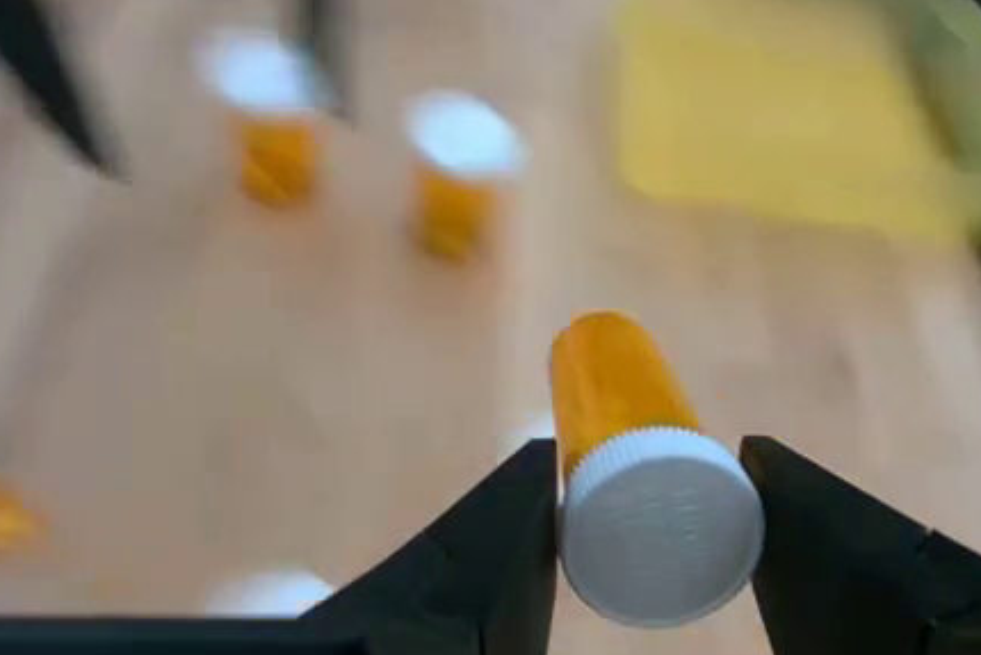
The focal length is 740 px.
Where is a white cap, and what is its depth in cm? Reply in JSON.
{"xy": [665, 507], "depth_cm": 9.3}
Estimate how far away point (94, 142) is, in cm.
17.5
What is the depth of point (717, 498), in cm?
9.3
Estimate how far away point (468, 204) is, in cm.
33.8
